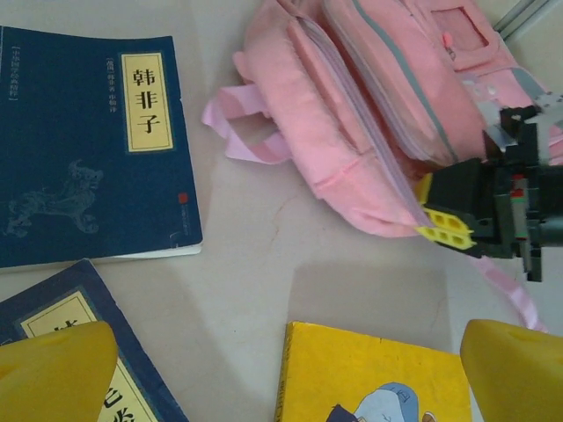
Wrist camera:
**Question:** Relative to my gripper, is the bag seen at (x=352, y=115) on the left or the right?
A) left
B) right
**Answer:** B)

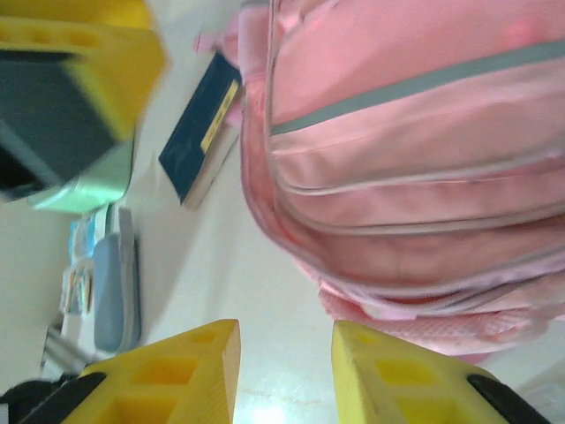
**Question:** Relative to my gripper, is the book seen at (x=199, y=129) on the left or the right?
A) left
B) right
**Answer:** A)

